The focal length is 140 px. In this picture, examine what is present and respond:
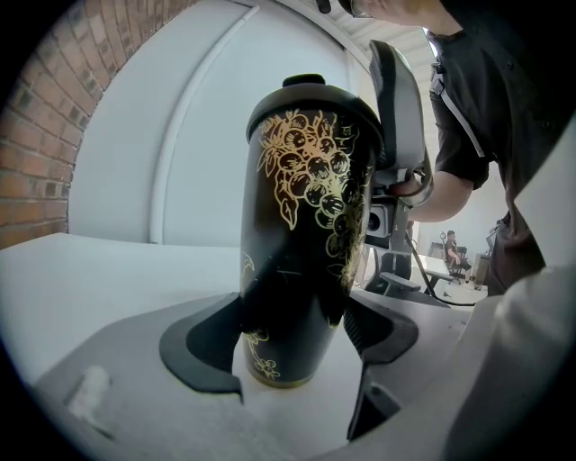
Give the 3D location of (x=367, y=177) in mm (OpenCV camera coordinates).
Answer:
(45, -28, 68)

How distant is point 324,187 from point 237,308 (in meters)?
0.099

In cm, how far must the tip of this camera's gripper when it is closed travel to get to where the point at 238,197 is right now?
43.6

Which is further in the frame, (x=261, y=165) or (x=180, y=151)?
(x=180, y=151)

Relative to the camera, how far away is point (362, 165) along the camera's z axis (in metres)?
0.065

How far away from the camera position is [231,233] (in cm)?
47.2

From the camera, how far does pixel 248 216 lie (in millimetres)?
78

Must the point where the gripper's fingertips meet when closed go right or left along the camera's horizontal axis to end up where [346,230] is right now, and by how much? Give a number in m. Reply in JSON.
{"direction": "right", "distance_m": 0.023}

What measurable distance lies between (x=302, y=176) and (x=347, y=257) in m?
0.050

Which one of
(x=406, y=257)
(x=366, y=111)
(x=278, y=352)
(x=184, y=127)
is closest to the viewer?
(x=366, y=111)

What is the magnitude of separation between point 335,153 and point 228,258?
1.265ft

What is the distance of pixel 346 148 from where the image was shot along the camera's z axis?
6.1cm

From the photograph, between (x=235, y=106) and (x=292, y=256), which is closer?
(x=292, y=256)

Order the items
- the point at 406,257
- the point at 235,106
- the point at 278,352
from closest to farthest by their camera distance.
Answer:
the point at 278,352
the point at 235,106
the point at 406,257

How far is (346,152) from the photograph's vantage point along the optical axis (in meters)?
0.062

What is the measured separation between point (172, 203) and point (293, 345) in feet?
1.615

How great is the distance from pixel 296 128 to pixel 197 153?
479 millimetres

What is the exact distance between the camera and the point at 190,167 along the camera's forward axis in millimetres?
367

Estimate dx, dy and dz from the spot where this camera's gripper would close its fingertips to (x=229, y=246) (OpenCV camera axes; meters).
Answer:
(-0.224, 0.017, 0.365)

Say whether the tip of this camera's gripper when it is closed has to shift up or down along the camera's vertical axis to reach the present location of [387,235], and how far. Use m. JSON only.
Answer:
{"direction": "up", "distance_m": 0.046}

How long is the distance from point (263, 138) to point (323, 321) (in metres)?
0.120

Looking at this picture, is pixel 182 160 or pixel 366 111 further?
pixel 182 160

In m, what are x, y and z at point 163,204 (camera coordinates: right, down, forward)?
(-0.388, -0.069, 0.330)

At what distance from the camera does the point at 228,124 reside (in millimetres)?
404

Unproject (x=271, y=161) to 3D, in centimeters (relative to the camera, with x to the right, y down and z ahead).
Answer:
(-0.9, -3.4, 6.6)

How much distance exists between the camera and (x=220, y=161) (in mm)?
417

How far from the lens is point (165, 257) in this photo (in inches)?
10.00
